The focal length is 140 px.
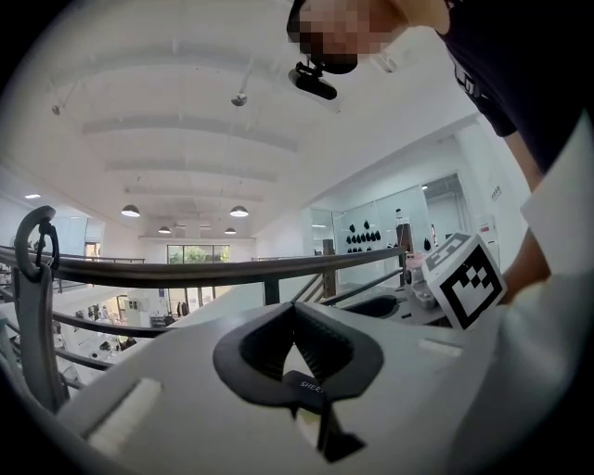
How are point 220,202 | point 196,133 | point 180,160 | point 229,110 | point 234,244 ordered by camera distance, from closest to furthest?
point 229,110
point 196,133
point 180,160
point 220,202
point 234,244

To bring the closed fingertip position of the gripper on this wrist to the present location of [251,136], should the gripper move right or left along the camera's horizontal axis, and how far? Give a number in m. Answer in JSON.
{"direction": "left", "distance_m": 1.027}

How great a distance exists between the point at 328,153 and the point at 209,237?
6513 mm

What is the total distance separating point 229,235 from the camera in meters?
6.923

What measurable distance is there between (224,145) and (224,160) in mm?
627

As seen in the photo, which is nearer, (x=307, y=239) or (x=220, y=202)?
(x=307, y=239)

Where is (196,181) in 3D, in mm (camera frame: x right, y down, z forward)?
(-3405, -1888, 4119)

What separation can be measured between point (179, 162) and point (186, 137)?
117.7 cm

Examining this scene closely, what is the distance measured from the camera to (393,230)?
3.208 metres

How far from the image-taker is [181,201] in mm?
4900

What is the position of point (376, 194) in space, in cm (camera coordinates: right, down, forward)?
(231.2, -116.3, 353.9)

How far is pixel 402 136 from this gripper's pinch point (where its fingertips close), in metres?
2.175

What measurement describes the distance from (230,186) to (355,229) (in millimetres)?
4693

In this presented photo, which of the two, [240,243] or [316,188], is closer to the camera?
[316,188]

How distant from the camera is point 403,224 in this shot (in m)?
1.407

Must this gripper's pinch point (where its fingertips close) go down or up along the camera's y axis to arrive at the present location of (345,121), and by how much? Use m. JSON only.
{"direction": "up", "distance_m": 2.125}

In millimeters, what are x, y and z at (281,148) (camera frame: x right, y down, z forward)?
(-336, -2320, 3390)

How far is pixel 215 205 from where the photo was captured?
18.839 ft

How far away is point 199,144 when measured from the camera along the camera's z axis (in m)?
2.767

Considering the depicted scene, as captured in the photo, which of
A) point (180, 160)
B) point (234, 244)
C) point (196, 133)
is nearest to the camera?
point (196, 133)

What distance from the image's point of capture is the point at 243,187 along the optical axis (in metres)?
5.031

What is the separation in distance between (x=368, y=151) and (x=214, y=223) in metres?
7.042

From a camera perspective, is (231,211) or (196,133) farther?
(231,211)

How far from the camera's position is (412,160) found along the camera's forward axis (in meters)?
2.272

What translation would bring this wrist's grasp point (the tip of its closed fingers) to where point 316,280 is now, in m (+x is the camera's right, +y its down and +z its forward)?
(0.406, 0.776, 2.367)

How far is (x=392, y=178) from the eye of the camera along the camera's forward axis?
9.913ft

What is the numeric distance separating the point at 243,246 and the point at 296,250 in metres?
4.153
